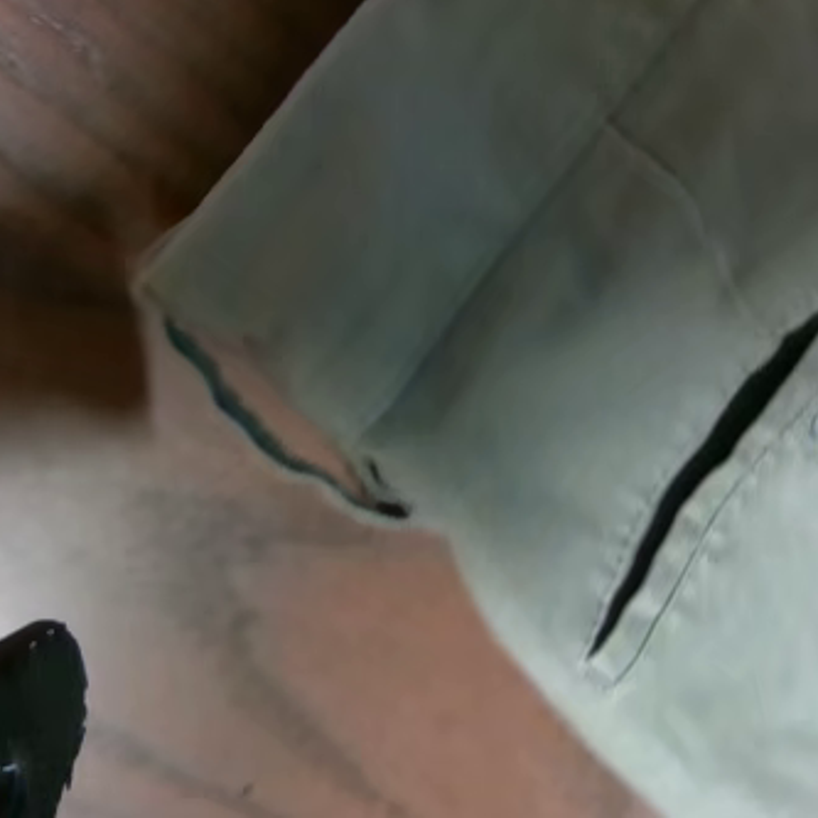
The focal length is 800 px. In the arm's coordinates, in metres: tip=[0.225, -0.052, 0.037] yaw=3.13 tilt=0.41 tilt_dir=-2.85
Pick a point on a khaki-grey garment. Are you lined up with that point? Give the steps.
Khaki-grey garment: at (639, 151)
Where the gripper would land: (326, 477)
Offset right in the picture ≈ 0.054 m
Offset up in the picture ≈ 0.055 m
Picture right, in the arm's axes = (cos(yaw), sin(yaw)) = (cos(3.13), sin(3.13)) = (-1.000, 0.012)
Picture up, in the arm's axes = (-sin(yaw), cos(yaw)) = (-0.012, -1.000)
Move = offset right * picture right + offset up * picture up = 0.054 * (-1.000, 0.012) + 0.055 * (-0.012, -1.000) = (-0.055, -0.054) m
Goal = tip + move = (0.225, -0.052) + (-0.055, -0.054) = (0.170, -0.106) m
Length of the move = sqrt((-0.055)^2 + (-0.054)^2) = 0.077 m
Lined up (within 0.02 m)? 0.077 >= 0.02, so no
